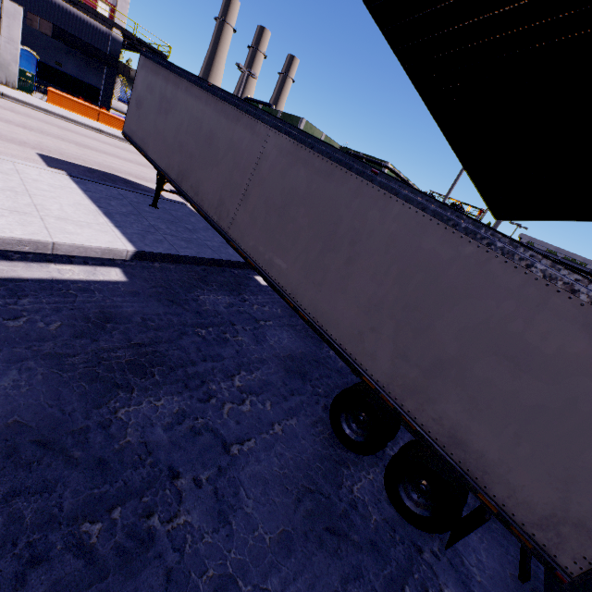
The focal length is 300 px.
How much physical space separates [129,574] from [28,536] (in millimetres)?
926

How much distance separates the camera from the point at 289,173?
5.80m

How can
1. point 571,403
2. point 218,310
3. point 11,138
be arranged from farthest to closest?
point 11,138 → point 218,310 → point 571,403

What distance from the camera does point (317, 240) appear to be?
5.38m

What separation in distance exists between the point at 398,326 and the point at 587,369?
207cm

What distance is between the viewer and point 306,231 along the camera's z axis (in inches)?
218

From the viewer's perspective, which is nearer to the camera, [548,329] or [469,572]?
[548,329]

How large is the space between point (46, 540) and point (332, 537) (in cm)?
303

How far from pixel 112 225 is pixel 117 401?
192 inches

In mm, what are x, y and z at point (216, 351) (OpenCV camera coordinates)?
(-1522, 1059, 5695)

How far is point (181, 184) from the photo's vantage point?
8305 mm

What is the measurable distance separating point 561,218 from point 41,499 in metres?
20.2

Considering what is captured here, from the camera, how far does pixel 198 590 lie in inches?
109

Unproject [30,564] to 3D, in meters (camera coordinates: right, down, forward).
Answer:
(-2.18, 2.21, 2.43)

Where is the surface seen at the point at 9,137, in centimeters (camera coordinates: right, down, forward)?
(-1057, -586, 1093)

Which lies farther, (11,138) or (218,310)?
(11,138)

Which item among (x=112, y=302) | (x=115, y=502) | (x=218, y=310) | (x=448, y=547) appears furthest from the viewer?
(x=218, y=310)

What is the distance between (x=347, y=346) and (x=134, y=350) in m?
3.49

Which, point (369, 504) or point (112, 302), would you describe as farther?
point (112, 302)

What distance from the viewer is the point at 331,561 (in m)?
3.51

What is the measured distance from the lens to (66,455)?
3170 millimetres

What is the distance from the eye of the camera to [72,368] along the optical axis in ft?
13.2

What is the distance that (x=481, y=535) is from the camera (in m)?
4.91
